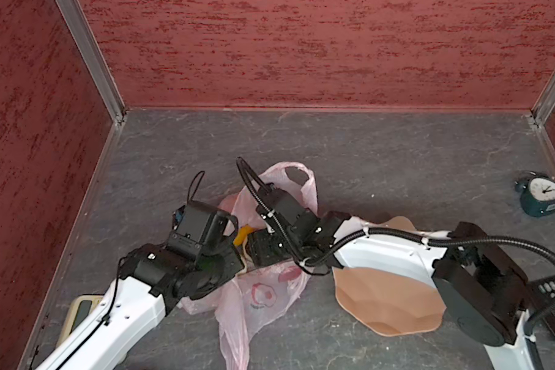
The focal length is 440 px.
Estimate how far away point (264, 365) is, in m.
0.819
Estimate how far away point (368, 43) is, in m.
1.094
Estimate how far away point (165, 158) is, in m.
1.130
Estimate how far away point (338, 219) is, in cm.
68.7
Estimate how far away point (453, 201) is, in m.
1.061
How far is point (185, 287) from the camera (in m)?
0.568
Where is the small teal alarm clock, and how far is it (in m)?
(541, 195), 1.017 m
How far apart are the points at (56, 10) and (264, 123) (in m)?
0.549
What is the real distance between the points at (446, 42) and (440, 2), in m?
0.120
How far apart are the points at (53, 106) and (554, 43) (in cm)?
119.2
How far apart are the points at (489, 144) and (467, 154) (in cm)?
7.2
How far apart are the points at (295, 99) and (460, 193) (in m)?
0.508
